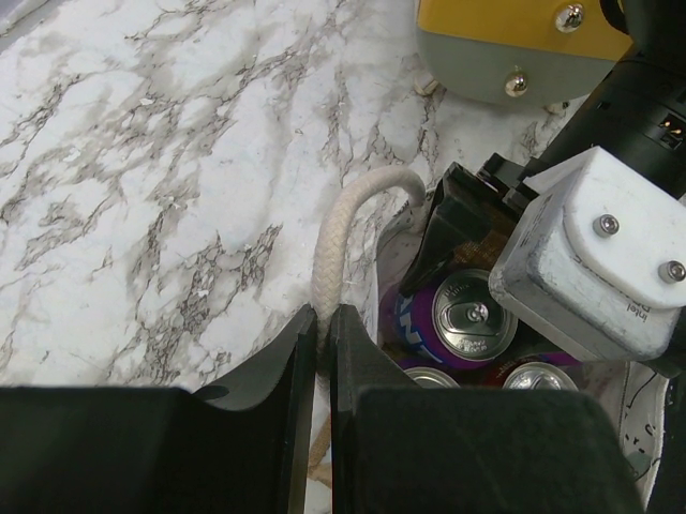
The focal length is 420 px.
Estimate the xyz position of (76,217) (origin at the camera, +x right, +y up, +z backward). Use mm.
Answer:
(-237, 39, -365)

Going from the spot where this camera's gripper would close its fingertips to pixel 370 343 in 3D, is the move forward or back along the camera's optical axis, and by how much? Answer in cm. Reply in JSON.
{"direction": "back", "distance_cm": 4.4}

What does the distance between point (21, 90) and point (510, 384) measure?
49.5 cm

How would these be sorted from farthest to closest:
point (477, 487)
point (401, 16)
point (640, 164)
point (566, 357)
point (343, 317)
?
point (401, 16)
point (566, 357)
point (640, 164)
point (343, 317)
point (477, 487)

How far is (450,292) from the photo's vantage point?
249 mm

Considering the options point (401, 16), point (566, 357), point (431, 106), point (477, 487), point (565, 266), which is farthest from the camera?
point (401, 16)

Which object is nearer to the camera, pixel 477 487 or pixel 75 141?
pixel 477 487

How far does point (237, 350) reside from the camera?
0.347 metres

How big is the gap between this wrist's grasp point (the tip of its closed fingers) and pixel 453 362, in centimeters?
12.9

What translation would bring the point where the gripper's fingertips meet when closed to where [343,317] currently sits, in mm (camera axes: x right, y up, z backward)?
(6, 2, 22)

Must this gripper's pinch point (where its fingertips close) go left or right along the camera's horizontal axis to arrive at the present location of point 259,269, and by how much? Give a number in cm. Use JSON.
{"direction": "left", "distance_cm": 7.0}

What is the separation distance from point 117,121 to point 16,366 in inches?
9.14

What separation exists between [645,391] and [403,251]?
6.26 inches

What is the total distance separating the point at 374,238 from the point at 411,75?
201 millimetres

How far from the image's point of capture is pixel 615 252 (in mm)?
101

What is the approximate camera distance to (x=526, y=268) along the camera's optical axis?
105 millimetres

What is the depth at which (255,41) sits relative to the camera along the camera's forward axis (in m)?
0.450

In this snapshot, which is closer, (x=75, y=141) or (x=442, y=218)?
(x=442, y=218)

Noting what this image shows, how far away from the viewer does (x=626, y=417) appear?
0.780 feet

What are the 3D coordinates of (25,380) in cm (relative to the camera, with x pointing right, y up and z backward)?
(-24.8, -9.1, -32.0)

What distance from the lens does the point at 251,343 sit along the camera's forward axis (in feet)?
1.151

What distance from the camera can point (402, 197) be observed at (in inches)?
16.26

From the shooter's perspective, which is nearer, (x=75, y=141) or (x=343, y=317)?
(x=343, y=317)

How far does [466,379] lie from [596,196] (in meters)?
0.180

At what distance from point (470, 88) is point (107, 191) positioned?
0.361m

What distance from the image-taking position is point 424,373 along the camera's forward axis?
9.76 inches

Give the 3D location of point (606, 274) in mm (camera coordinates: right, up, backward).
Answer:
(62, -3, -100)
